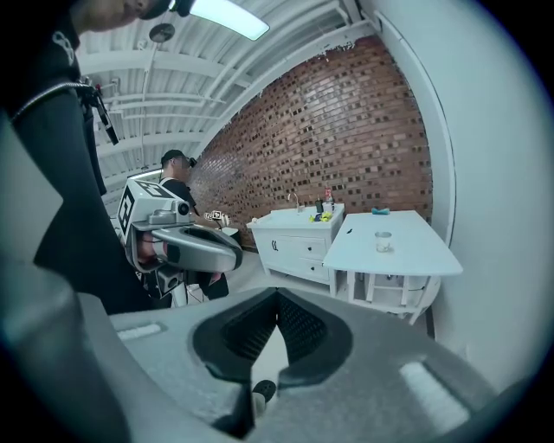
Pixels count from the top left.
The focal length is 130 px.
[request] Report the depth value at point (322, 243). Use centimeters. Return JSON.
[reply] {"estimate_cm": 103.4}
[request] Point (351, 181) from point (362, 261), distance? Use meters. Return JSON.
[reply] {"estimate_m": 0.911}
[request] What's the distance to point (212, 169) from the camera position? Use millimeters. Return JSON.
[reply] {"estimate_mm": 2513}
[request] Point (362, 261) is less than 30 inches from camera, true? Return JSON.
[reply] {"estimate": true}
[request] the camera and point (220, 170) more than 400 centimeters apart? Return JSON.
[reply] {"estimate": false}
